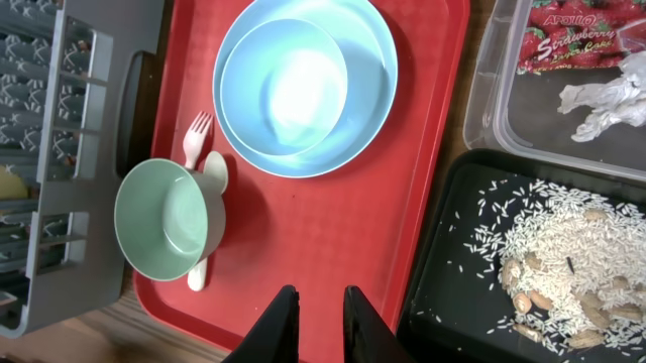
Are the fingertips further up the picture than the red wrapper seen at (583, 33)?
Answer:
nope
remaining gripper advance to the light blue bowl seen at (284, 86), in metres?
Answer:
0.267 metres
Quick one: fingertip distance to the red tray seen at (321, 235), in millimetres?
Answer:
232 millimetres
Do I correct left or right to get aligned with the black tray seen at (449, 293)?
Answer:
right
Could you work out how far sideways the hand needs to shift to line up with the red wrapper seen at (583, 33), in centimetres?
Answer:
19.7 centimetres to the right
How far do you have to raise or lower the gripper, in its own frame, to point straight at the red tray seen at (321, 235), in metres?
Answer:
0.113 metres down
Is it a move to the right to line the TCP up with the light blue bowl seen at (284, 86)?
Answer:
nope
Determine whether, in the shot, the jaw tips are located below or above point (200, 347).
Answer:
above
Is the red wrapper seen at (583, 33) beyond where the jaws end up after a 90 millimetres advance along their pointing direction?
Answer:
yep
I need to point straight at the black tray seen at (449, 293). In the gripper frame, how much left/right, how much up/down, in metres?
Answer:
0.115 metres to the right; 0.142 metres down
